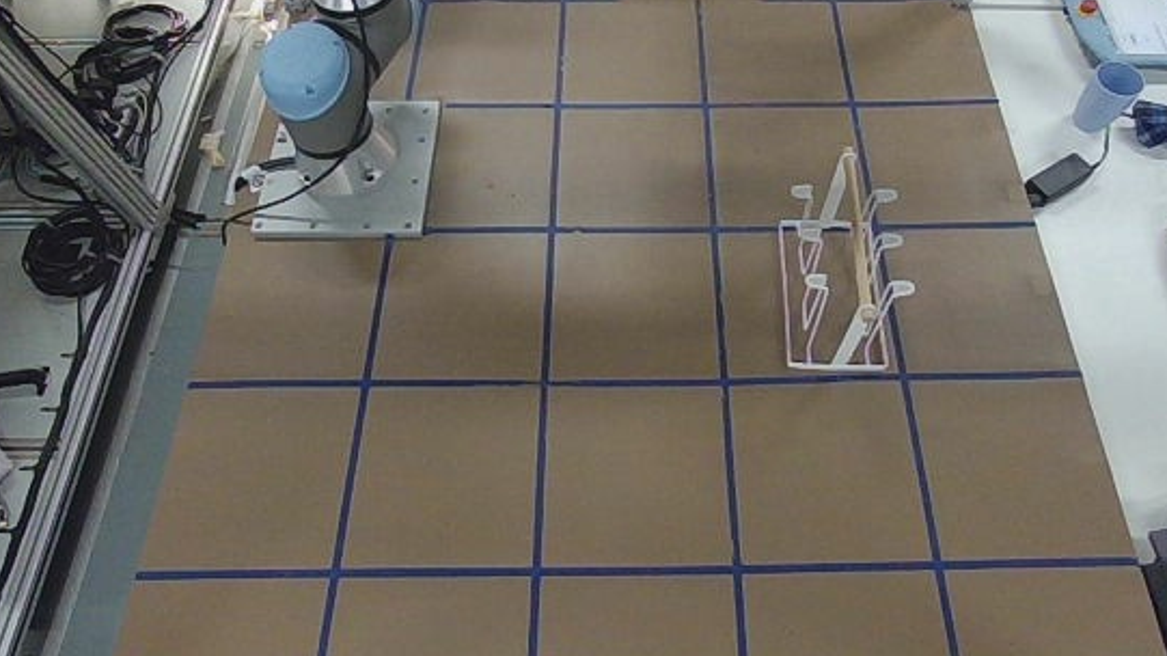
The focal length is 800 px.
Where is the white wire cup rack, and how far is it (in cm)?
(838, 296), 111.8 cm
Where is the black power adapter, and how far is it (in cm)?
(1068, 171), 129.9 cm
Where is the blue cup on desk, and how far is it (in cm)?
(1114, 85), 130.8 cm
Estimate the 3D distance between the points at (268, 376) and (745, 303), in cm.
65.6
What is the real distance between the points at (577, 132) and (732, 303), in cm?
38.1
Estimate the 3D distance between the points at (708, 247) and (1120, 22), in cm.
93.7
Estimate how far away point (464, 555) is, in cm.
95.4
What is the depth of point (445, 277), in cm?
114.5
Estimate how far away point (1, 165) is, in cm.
203.7
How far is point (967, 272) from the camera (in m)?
1.142
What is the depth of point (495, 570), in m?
0.947
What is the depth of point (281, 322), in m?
1.110
